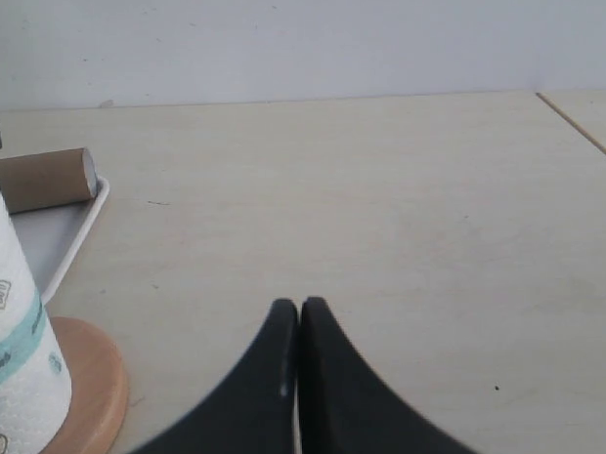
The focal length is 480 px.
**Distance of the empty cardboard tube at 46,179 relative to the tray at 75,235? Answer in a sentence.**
It's about 6.1 cm.

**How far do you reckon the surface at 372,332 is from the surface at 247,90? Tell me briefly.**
About 42.0 cm, straight-line.

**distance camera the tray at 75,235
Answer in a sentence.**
The camera is 42.3 cm from the tray at 75,235.

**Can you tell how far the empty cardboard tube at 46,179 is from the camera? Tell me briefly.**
Roughly 43.5 cm.

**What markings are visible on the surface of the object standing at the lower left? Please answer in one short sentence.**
It has small dark speckles and a pale teal band.

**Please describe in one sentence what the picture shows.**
The picture shows a mostly empty, light-coloured tabletop against a pale wall, with a white object on a round brown disc and a brown tube on a pale tray at the left, and dark gripper fingers at the bottom.

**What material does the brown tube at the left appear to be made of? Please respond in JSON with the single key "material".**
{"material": "cardboard"}

